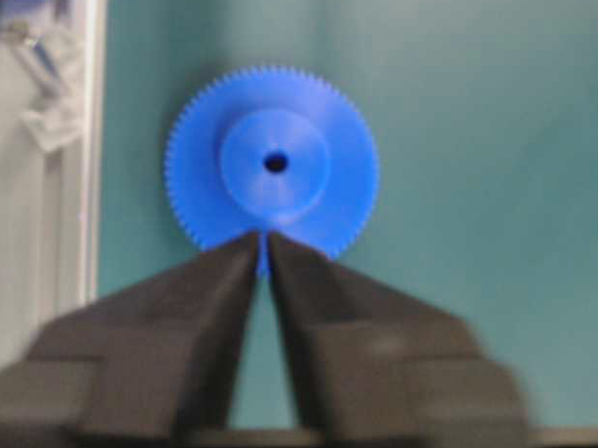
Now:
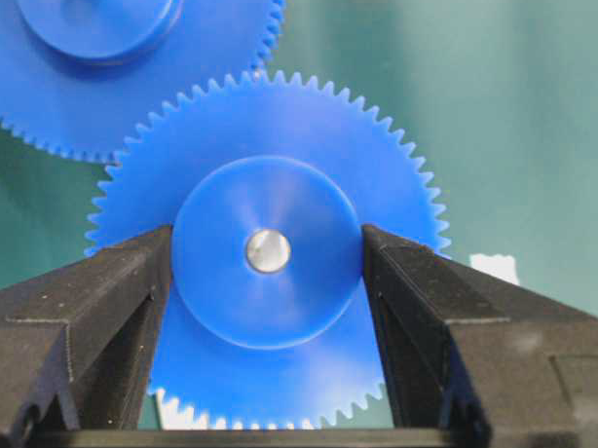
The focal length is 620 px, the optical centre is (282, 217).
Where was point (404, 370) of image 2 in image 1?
on the gripper
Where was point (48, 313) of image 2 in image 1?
on the gripper
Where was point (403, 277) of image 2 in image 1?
on the gripper
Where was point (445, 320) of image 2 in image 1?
on the gripper
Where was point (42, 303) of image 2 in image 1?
on the gripper
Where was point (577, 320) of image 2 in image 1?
on the gripper
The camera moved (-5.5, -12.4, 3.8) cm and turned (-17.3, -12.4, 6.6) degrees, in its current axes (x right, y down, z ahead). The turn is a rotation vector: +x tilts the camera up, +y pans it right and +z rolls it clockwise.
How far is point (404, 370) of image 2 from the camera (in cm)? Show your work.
Same point in image 1: it moves with the camera, so can't triangulate
Depth by eye ≈ 12.4 cm
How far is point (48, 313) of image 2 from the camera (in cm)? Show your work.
Same point in image 1: it moves with the camera, so can't triangulate
Depth by eye ≈ 10.4 cm
